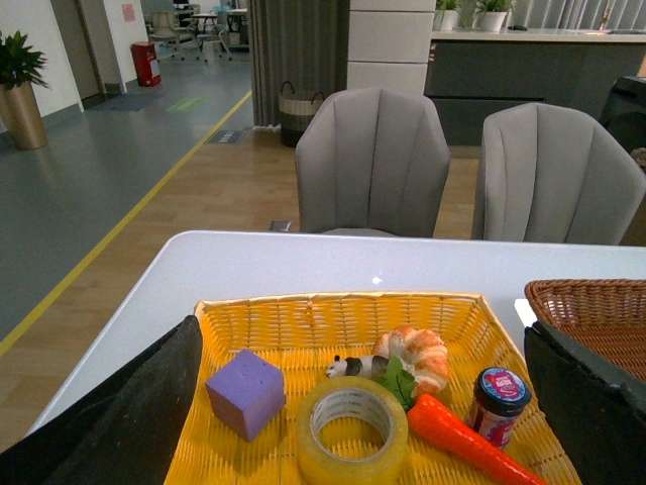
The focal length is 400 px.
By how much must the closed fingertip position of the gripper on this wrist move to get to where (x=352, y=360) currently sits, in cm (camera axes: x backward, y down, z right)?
(-37.5, 11.3, 2.7)

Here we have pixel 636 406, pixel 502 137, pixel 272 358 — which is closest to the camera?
pixel 636 406

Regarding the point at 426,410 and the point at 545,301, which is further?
the point at 545,301

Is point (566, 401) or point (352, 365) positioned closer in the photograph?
point (566, 401)

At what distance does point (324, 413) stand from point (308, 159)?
2.898ft

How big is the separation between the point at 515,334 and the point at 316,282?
1.036ft

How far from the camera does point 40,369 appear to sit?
4.693ft

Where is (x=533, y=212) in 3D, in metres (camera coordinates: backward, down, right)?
(-1.147, -0.098, 0.604)

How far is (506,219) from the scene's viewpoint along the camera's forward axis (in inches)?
43.65

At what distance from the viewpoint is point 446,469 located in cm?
39.9

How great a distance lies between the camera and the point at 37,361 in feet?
4.791

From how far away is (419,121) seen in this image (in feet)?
3.681

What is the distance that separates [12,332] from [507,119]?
6.212 feet

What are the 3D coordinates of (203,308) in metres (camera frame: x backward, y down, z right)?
(-0.494, 0.076, -0.146)

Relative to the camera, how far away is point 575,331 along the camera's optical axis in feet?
1.856

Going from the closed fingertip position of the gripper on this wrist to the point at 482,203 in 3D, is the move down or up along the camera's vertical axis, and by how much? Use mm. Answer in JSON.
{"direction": "up", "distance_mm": 133}

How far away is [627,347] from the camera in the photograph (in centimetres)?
54.1

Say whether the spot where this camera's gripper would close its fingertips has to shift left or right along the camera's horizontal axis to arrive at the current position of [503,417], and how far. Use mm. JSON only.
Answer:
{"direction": "right", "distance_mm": 164}

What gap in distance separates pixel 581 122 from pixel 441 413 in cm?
100.8

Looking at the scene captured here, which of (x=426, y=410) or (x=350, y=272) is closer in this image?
(x=426, y=410)

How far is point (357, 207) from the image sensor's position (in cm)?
131.3

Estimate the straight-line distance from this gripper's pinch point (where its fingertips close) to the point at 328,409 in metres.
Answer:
0.359

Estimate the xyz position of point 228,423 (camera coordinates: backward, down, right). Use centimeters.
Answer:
(-42.1, 18.6, -9.9)

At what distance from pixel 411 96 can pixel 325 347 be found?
0.856 metres

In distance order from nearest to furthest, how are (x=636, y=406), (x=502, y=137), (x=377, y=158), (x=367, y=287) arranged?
(x=636, y=406) < (x=367, y=287) < (x=502, y=137) < (x=377, y=158)

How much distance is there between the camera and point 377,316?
0.537m

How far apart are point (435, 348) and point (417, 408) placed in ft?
0.264
